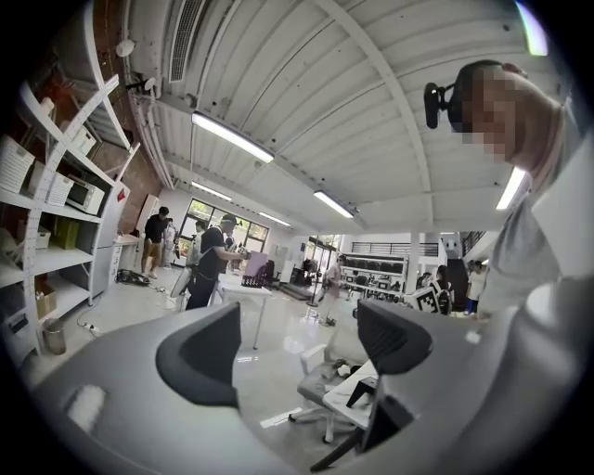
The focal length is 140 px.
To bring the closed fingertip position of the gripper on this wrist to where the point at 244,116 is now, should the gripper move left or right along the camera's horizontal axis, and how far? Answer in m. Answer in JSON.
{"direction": "left", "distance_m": 0.789}

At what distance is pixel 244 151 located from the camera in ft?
7.44

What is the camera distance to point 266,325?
2324 mm

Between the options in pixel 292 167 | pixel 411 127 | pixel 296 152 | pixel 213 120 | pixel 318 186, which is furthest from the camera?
pixel 318 186

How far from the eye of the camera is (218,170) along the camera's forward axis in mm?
3027

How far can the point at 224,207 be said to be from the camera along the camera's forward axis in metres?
4.70

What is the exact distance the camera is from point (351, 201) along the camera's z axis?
3210 mm

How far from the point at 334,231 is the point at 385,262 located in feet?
7.33

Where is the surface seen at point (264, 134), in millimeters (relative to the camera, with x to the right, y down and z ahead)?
(-538, -1549, 1817)

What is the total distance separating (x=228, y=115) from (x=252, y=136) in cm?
49.7

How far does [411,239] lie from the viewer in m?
3.10

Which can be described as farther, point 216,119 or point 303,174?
point 303,174

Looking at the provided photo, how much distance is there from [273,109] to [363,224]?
12.462 ft

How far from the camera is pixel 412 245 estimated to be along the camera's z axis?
305.6 centimetres

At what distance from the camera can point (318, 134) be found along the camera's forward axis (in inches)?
65.42

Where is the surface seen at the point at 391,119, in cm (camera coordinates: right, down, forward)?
(103.1, -133.0, 114.4)

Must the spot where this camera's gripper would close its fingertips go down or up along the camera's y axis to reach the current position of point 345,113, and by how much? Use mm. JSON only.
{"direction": "up", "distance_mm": 1471}

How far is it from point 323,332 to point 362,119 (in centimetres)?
356.1

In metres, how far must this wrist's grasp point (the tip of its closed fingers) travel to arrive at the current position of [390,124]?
2.04

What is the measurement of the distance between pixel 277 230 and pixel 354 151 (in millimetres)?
3972

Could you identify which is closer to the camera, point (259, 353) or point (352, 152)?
point (259, 353)

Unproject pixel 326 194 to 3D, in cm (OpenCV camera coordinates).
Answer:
(47.8, -77.3, 251.8)

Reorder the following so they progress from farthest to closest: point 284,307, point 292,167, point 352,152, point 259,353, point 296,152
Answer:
point 284,307 > point 292,167 > point 296,152 > point 352,152 > point 259,353

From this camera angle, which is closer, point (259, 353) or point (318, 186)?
point (259, 353)

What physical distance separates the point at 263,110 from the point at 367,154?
1.57 m

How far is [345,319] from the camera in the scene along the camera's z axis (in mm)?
1093

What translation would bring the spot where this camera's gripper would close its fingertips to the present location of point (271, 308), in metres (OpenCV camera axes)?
(-0.732, 1.766, 3.120)
